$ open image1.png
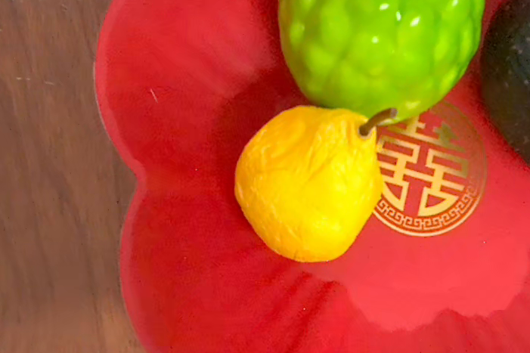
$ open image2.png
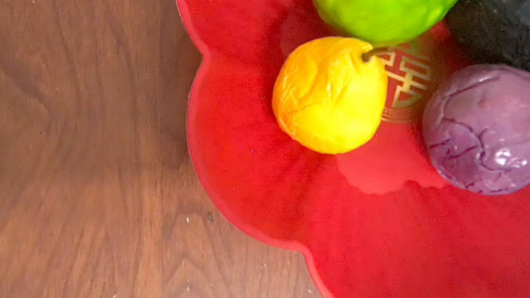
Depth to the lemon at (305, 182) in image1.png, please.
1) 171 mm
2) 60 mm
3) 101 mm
1

